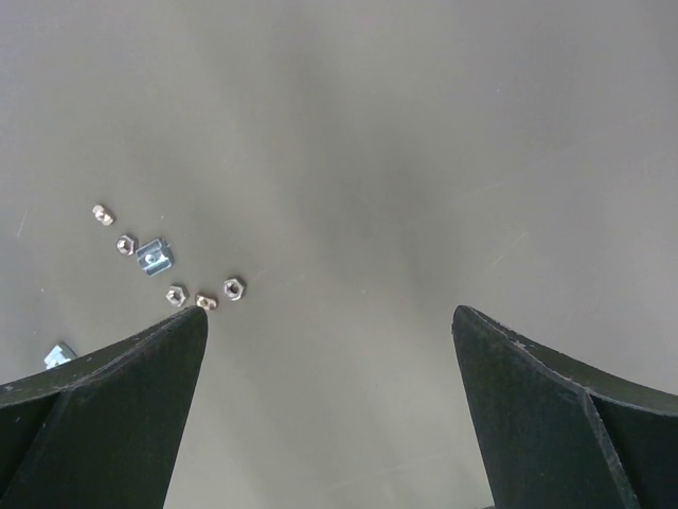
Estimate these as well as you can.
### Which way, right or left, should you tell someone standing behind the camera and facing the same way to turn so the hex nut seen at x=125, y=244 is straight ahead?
left

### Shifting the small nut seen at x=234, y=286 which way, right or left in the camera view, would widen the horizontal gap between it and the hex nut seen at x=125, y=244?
right

